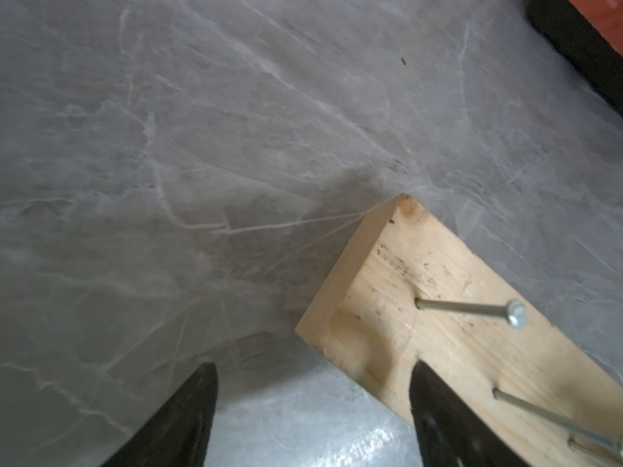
- Right or left: which way to slide the gripper toward the pale wooden block at pixel (446, 323)?
- Right.
- Does the TCP fall short of the pale wooden block at pixel (446, 323) after 6 centimeters along its heading? (Y/N)
- N.
